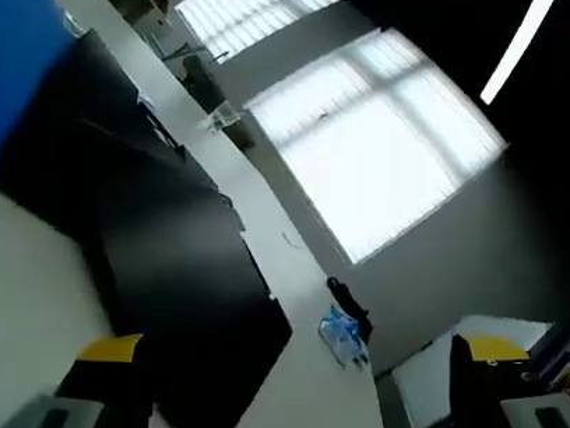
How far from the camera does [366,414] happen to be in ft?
1.59

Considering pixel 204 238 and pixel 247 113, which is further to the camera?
pixel 247 113

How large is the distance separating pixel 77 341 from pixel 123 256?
0.07 metres

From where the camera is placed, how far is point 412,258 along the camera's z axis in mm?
2065

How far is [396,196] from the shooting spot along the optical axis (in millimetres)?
2204

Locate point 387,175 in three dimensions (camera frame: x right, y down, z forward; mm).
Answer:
(823, -306, 2258)

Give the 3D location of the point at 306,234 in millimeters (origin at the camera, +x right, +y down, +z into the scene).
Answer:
(170, 161, 2324)

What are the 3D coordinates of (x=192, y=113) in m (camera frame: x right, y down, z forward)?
(-0.274, -0.288, 0.797)

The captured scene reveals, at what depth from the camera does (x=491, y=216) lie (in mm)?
1960

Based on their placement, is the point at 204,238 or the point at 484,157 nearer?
the point at 204,238

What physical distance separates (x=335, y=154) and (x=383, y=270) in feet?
3.36

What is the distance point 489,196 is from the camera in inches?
78.60

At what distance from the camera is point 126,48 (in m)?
0.48

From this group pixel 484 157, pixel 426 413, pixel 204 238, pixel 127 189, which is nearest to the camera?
pixel 127 189

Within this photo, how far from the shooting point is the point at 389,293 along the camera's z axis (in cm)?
205.4

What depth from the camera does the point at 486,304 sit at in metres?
1.82

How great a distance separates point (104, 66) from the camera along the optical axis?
253 mm

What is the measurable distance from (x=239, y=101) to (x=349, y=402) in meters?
2.82

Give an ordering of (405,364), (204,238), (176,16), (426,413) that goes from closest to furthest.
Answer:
(204,238), (426,413), (405,364), (176,16)

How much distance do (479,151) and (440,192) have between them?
561 mm

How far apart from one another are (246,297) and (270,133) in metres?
2.43

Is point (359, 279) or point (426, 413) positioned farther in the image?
point (359, 279)

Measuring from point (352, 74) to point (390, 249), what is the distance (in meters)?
1.67
